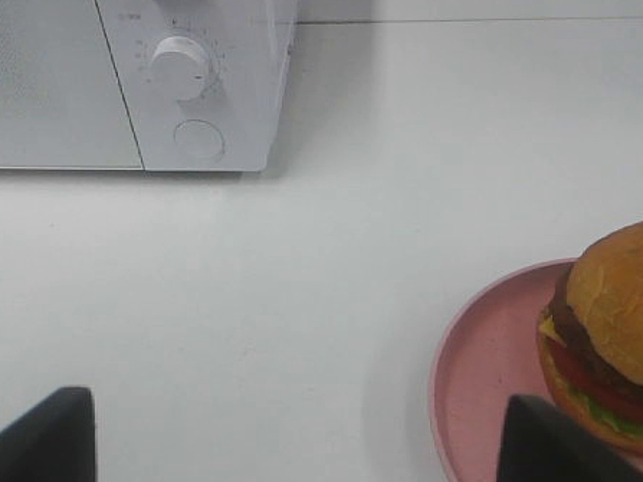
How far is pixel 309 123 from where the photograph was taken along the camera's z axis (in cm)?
58.8

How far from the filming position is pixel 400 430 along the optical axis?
1.273ft

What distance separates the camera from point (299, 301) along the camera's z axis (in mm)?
456

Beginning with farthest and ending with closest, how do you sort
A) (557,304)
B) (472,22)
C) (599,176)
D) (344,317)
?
(472,22) → (599,176) → (344,317) → (557,304)

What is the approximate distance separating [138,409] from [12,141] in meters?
0.23

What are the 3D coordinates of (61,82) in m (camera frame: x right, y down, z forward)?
(-0.172, -0.105, 0.477)

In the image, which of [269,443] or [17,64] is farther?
[17,64]

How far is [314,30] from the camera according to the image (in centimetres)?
68.7

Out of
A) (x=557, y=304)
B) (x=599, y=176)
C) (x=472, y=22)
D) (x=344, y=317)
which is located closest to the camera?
(x=557, y=304)

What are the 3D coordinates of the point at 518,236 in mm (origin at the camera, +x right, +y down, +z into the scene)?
(131, -3, 485)

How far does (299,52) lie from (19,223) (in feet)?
0.96

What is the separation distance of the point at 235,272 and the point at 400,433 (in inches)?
6.19

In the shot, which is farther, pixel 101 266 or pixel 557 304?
pixel 101 266

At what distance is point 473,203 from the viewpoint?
1.671 ft

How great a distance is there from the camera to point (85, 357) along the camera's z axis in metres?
0.43

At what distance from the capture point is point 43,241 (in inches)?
19.88

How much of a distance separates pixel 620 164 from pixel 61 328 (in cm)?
40.2

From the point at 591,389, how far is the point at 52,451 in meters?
0.31

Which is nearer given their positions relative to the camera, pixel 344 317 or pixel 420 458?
pixel 420 458

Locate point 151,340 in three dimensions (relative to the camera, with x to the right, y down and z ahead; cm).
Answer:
(-10.4, 6.1, 43.9)

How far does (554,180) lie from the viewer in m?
0.52

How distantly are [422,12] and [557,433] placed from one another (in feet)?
2.13

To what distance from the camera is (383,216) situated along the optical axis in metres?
0.51
